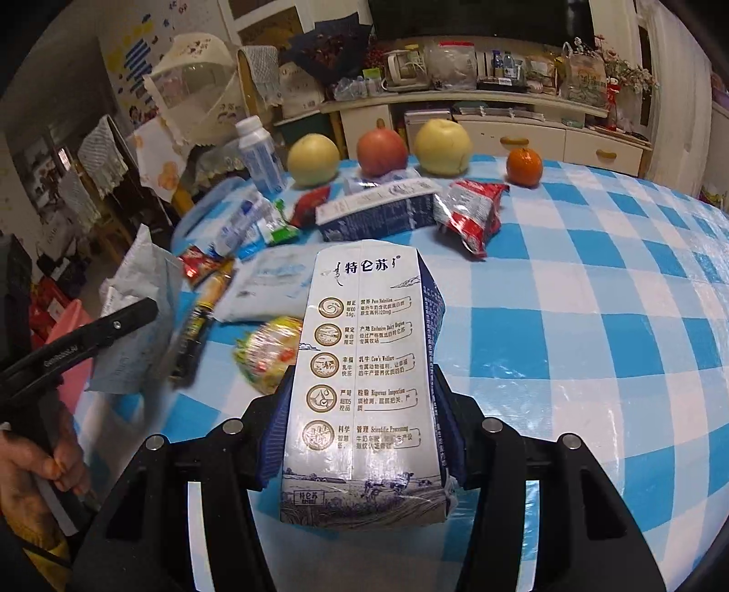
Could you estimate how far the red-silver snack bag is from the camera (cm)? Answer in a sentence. It's about 22.7 cm away.
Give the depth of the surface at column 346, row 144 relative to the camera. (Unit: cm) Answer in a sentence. The depth is 126.7 cm.
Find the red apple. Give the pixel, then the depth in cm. column 381, row 152, 33.7 cm
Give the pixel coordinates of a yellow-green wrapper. column 269, row 355
